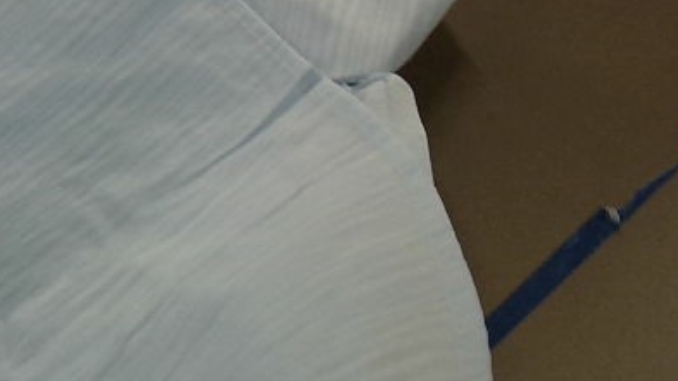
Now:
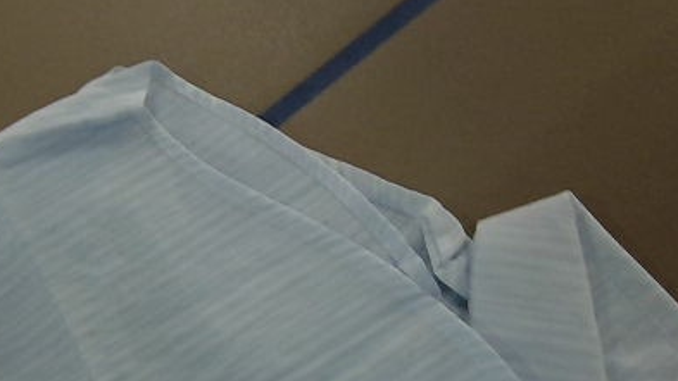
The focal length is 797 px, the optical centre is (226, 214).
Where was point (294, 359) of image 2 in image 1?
out of view
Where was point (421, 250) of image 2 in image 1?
out of view
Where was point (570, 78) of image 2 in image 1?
out of view
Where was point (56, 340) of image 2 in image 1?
out of view
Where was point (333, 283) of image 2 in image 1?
out of view
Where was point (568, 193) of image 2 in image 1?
out of view
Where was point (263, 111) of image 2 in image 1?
out of view
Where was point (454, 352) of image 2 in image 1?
out of view
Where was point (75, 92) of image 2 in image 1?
out of view
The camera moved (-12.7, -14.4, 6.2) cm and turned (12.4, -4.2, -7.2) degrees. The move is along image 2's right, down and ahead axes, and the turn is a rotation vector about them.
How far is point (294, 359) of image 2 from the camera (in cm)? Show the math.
Same point in image 1: out of view, so can't triangulate
Depth by eye ≈ 31.4 cm
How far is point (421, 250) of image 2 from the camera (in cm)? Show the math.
Same point in image 1: out of view, so can't triangulate
Depth by eye ≈ 31.7 cm
